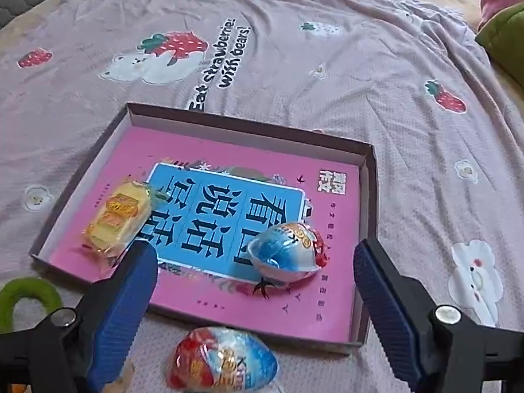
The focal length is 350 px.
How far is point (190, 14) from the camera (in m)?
0.644
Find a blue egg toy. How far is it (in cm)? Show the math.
Position in the image: (287, 249)
Endpoints: (251, 263), (323, 245)
Span in pixels = √((323 - 251)² + (263 - 245)²) = 74 px
True span ≈ 6.0 cm
Depth = focal length · true span / span in pixels = 350 · 6.0 / 74 = 28.4 cm
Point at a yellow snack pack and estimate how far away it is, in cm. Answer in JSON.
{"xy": [118, 214], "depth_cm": 30.7}
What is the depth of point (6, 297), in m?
0.239
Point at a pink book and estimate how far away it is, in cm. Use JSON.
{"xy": [204, 154], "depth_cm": 39.9}
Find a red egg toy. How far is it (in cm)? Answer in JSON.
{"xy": [224, 364], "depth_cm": 20.1}
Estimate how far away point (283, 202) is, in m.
0.358
